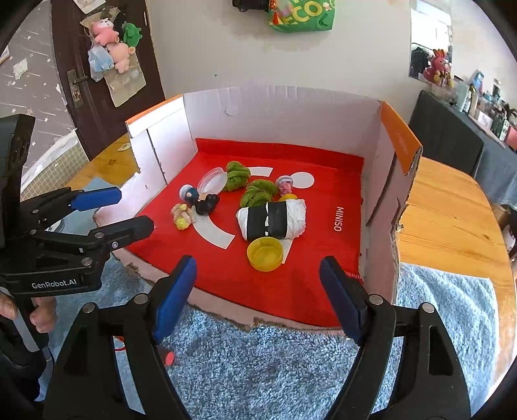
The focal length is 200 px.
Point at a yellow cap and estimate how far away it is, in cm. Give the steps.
Pixel: (265, 254)
Endpoints: (249, 260), (283, 248)
Size in the image = sqrt((283 - 249)^2 + (260 - 248)^2) = 36 px
Real size ≈ 3.0 cm
Distance from the camera = focal length * real size / size in the image = 200 * 3.0 / 36 = 16.7 cm
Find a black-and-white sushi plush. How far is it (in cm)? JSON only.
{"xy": [273, 220], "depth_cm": 17.8}
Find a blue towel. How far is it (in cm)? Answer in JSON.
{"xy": [275, 362], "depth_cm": 11.1}
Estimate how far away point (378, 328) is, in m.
0.052
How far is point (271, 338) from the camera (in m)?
0.124
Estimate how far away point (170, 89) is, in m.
1.316
